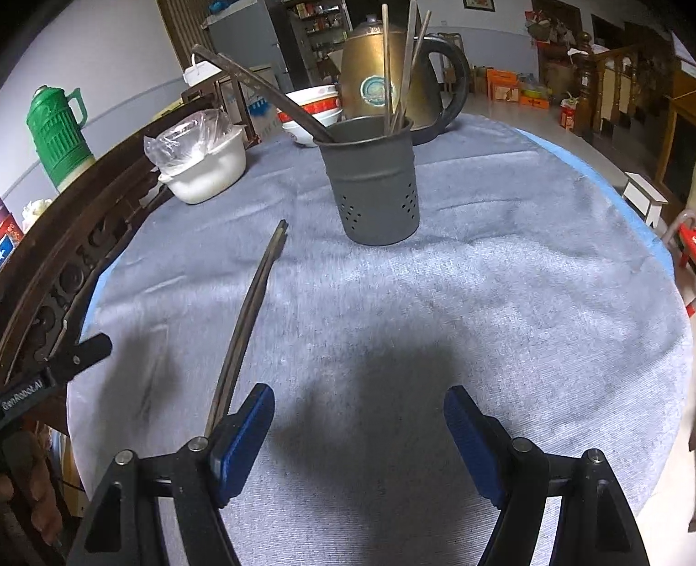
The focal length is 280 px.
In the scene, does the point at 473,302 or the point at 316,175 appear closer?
the point at 473,302

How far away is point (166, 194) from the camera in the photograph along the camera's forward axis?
0.596 m

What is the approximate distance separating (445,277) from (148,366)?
0.285m

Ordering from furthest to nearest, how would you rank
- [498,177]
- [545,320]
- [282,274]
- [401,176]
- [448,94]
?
[448,94] > [498,177] > [282,274] > [401,176] > [545,320]

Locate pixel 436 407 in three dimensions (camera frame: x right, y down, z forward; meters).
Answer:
(0.051, 0.071, 0.145)

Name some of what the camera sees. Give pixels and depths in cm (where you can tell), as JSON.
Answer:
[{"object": "red-and-white bowl", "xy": [313, 108]}, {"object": "gold kettle", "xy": [353, 64]}, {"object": "grey perforated utensil holder", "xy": [374, 186], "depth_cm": 20.5}, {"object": "dark long-handled utensil", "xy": [255, 88]}]

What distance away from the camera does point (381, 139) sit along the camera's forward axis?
0.177m

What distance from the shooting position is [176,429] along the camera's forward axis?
0.168 meters

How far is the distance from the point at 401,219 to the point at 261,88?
0.159m

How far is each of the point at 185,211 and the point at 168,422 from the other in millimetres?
405

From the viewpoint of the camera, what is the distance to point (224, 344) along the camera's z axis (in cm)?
21.3

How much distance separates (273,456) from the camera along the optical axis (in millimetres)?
144

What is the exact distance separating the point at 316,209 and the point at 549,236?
0.819 ft

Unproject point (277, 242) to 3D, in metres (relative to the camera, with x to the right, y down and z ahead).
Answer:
(-0.071, -0.042, 0.277)

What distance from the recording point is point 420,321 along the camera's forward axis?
0.614 ft

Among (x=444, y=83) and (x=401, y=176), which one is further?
(x=444, y=83)

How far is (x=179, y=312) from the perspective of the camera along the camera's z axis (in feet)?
0.845

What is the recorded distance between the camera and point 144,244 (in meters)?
0.418
